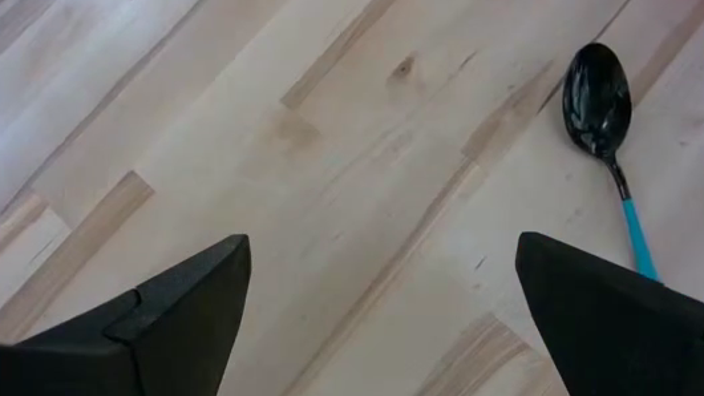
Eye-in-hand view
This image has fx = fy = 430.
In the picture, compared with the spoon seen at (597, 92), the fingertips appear lower.
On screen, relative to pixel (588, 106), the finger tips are lower.
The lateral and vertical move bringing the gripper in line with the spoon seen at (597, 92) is 13.7 cm to the right and 1.6 cm up.
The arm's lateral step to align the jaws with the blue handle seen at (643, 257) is 16.1 cm to the right.
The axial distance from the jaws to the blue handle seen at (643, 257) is 11.9 cm.
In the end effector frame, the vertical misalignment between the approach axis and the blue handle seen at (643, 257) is 7.2 cm down.
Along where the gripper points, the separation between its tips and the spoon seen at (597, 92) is 15.7 cm.
